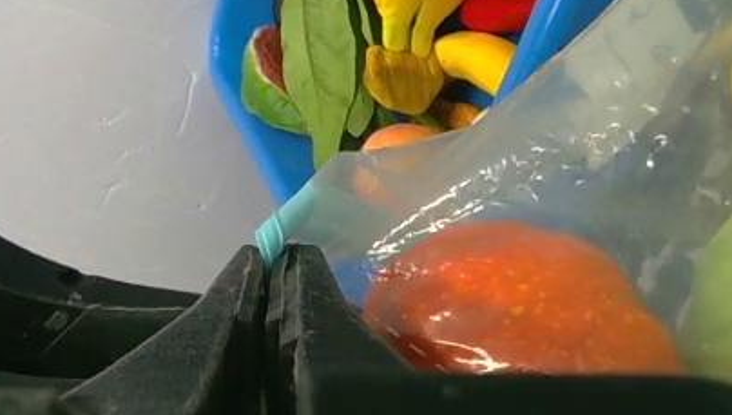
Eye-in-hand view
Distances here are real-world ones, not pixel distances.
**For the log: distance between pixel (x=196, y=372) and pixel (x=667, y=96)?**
16.3 centimeters

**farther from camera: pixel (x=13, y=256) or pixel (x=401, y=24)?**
pixel (x=401, y=24)

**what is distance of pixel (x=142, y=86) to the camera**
66.6 centimeters

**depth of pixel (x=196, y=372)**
8.7 centimeters

